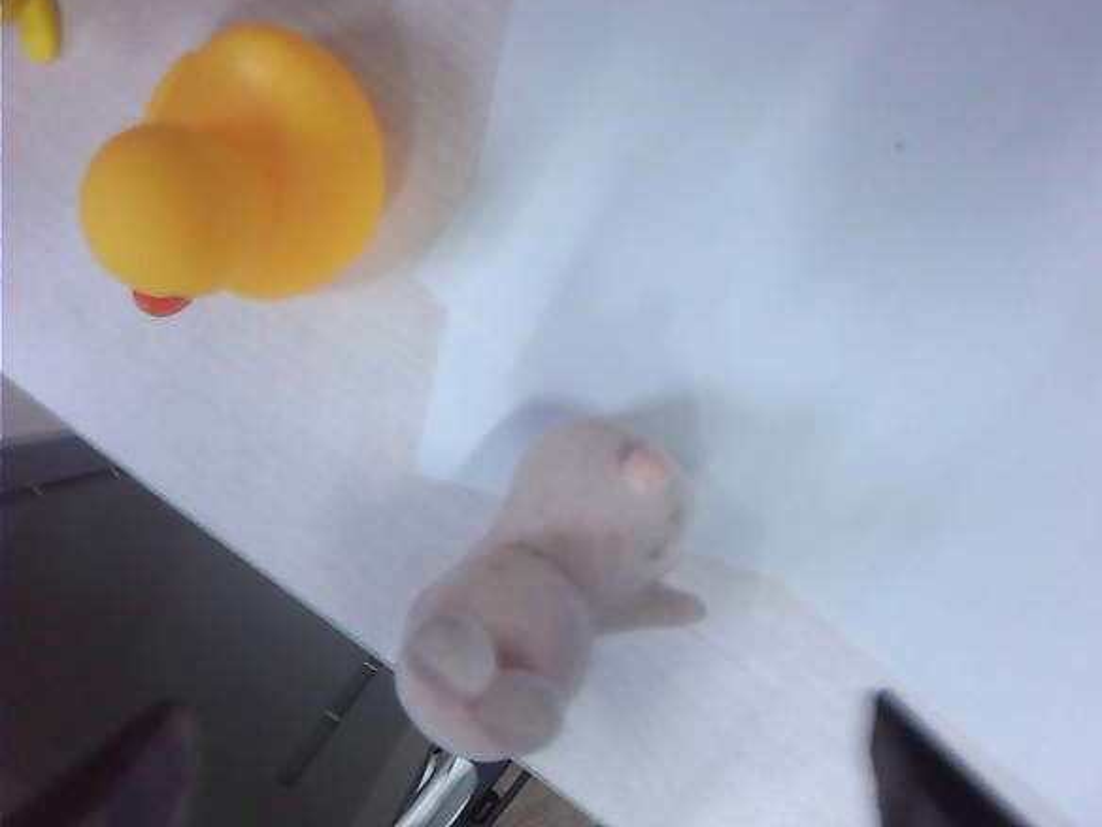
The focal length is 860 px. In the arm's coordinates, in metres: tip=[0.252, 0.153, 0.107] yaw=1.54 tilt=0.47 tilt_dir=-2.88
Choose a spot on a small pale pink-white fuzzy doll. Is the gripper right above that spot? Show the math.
Small pale pink-white fuzzy doll: at (580, 544)
Going straight down, the gripper lands at: (596, 586)
Offset right in the image: about -0.004 m
Offset up in the image: about 0.005 m
Image right, in the arm's axes = (cos(yaw), sin(yaw)) = (cos(1.54), sin(1.54)) = (0.031, 1.000)
Image up, in the arm's axes = (-sin(yaw), cos(yaw)) = (-1.000, 0.031)
Move = offset right * image right + offset up * image up = -0.004 * (0.031, 1.000) + 0.005 * (-1.000, 0.031) = (-0.005, -0.004) m
Target = tip + move = (0.252, 0.153) + (-0.005, -0.004) = (0.247, 0.149) m
Length of the move = sqrt((-0.005)^2 + (-0.004)^2) = 0.006 m
Lined up (within 0.02 m)? 0.006 < 0.02, so yes
